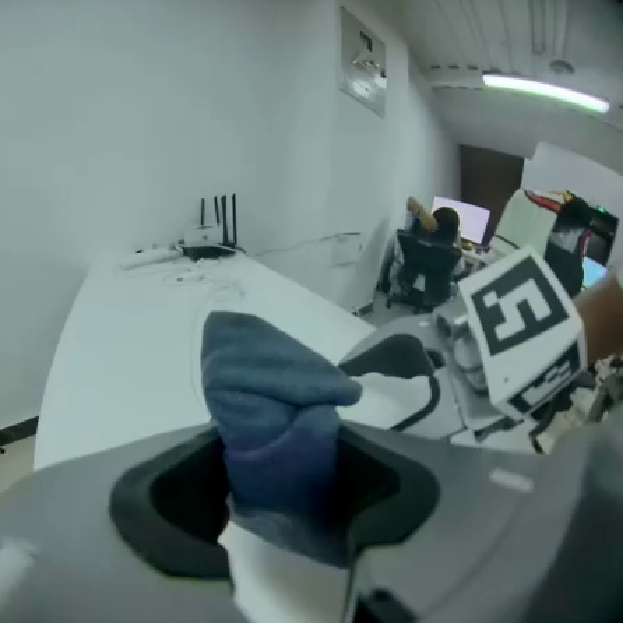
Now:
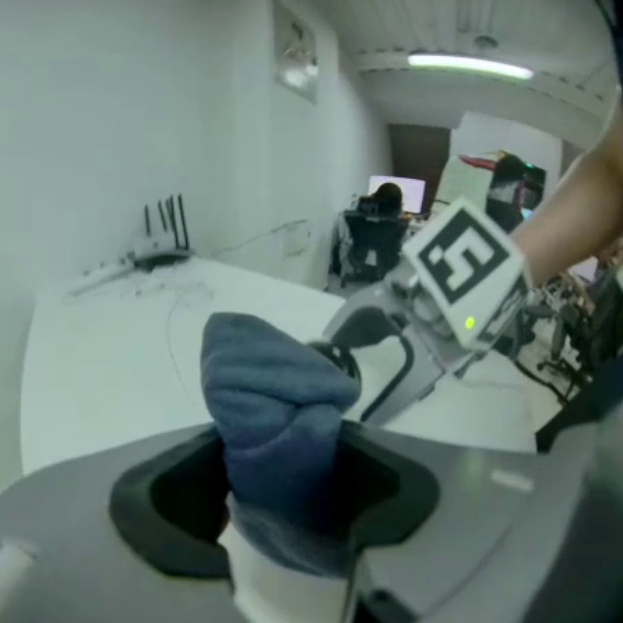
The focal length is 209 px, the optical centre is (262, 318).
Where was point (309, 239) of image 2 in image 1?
[359, 253]
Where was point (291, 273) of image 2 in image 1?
[330, 285]
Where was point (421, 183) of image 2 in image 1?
[485, 212]
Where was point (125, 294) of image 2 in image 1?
[167, 279]
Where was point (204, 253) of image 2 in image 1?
[251, 251]
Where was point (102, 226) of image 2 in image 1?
[159, 212]
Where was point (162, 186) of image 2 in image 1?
[218, 182]
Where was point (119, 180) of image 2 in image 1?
[180, 171]
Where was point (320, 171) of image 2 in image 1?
[381, 184]
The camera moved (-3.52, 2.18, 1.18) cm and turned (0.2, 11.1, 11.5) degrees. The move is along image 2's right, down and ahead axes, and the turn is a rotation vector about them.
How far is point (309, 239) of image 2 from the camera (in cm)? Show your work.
In image 1: (359, 253)
Lens distortion: too large to triangulate
Depth by eye ≈ 145.8 cm
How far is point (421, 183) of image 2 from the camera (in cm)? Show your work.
In image 1: (485, 212)
Lens distortion: too large to triangulate
Depth by eye ≈ 156.9 cm
